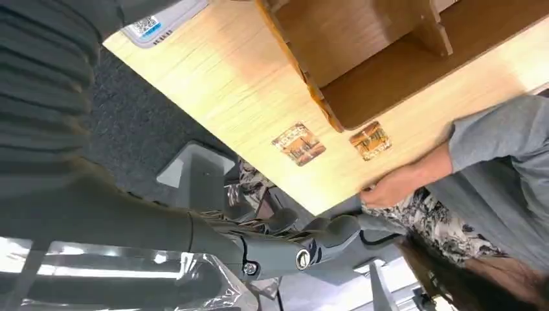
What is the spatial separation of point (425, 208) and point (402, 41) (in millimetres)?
566

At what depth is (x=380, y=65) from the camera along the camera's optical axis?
23.9cm

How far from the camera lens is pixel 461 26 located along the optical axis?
0.22 meters

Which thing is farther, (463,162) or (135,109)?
(135,109)

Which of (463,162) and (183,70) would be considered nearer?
(183,70)

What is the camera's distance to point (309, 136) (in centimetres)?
41.6

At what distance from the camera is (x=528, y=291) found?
1.853 ft

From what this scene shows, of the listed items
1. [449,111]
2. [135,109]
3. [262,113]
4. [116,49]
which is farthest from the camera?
[135,109]

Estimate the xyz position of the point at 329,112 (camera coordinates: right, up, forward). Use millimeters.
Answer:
(43, 36, 222)

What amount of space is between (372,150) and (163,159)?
1057 mm

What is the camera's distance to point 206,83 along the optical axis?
1.021 feet

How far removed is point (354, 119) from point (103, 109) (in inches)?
42.76

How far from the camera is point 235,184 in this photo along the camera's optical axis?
147.6 centimetres

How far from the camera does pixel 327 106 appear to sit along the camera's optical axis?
22.0 centimetres

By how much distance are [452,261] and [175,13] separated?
774mm

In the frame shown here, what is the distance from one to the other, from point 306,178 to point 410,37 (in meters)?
0.29

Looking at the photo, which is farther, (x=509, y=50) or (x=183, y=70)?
(x=509, y=50)

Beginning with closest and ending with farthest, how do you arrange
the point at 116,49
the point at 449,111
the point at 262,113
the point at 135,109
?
the point at 116,49, the point at 262,113, the point at 449,111, the point at 135,109

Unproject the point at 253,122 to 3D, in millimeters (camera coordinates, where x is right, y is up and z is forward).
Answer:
(-28, 46, 371)

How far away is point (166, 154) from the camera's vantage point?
1274 millimetres

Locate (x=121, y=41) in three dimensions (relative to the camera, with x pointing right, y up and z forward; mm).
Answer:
(-142, 107, 256)

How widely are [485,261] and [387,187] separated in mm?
301

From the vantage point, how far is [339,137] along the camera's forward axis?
0.44 m
